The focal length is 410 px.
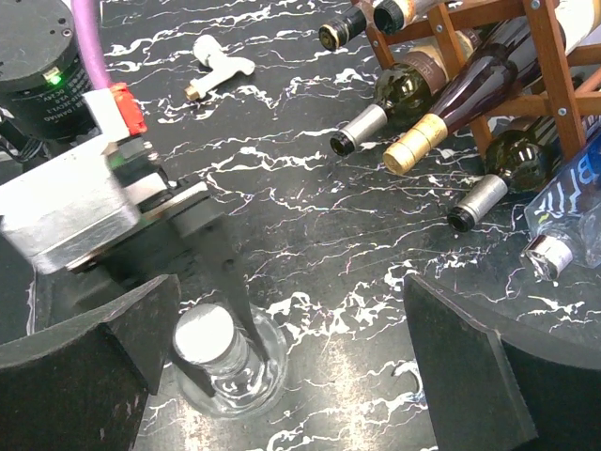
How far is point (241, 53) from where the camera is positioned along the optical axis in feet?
2.067

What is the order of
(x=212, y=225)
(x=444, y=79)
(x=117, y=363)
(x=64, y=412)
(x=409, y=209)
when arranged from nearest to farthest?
(x=64, y=412) → (x=117, y=363) → (x=212, y=225) → (x=444, y=79) → (x=409, y=209)

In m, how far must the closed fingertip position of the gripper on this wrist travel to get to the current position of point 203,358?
0.107

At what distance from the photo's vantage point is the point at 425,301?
0.406ft

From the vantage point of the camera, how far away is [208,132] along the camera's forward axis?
0.570 m

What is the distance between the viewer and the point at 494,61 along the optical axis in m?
0.408

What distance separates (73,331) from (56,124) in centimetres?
16.5

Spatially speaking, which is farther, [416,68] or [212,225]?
[416,68]

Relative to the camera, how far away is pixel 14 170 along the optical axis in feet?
1.777

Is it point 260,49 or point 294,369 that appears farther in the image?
point 260,49

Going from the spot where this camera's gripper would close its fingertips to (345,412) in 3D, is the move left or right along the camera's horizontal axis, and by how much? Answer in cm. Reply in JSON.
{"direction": "right", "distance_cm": 5.0}

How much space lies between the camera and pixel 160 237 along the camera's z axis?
8.47 inches

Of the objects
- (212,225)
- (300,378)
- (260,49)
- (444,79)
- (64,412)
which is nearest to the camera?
(64,412)

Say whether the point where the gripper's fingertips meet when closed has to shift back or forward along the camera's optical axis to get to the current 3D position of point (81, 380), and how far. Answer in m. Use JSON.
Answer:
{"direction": "back", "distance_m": 0.067}

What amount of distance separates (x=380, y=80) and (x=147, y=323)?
0.449m

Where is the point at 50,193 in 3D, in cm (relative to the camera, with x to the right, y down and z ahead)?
(-9.8, -1.3, 15.7)

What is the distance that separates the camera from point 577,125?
391 mm

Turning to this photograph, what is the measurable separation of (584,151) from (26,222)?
46.1 cm

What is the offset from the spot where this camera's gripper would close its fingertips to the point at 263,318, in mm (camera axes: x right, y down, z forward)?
(-39, 86, 315)

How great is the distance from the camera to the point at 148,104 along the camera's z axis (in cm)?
59.0

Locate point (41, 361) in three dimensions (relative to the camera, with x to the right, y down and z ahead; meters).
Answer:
(-0.046, 0.024, 0.071)

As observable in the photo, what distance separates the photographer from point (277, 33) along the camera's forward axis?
2.123ft

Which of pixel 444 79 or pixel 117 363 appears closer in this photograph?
pixel 117 363

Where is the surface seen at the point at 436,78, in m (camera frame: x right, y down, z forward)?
(0.156, -0.169, 0.470)

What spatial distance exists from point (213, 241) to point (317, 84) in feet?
1.468

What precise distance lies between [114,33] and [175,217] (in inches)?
22.90

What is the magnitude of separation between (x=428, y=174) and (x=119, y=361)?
50.4 centimetres
